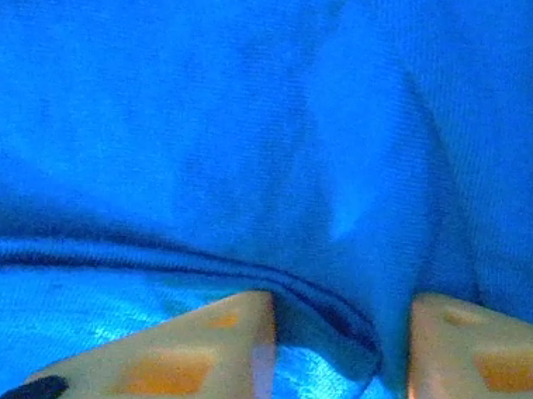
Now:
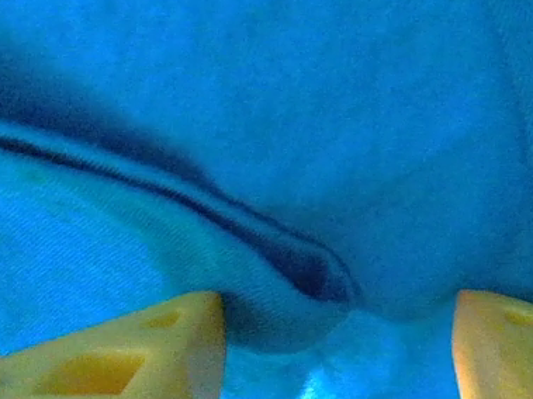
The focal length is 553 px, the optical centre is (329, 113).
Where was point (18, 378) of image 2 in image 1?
on the gripper
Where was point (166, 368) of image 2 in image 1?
on the gripper
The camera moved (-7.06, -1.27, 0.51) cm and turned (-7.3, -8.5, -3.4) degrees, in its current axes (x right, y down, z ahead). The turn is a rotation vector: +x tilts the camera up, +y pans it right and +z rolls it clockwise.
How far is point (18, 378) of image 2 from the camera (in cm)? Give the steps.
Match in image 1: it moves with the camera, so can't triangulate
Depth ≈ 6.4 cm
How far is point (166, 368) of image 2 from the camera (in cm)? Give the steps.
Match in image 1: it moves with the camera, so can't triangulate
Depth ≈ 6.6 cm
